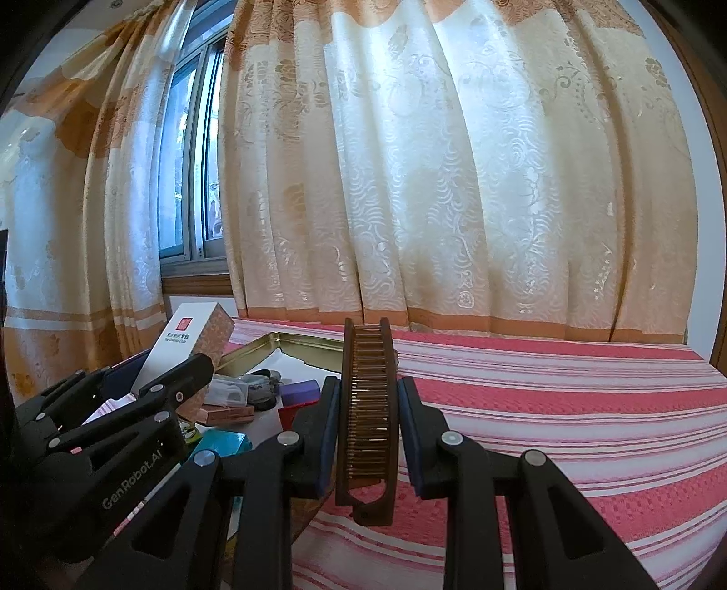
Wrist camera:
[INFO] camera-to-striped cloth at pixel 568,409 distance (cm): 24.6
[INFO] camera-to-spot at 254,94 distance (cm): 44.2
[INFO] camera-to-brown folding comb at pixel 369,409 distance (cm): 10.7
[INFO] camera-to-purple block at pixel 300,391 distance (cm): 25.3
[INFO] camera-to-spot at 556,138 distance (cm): 33.4
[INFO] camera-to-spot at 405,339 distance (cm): 49.1
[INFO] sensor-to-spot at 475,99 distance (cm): 35.5
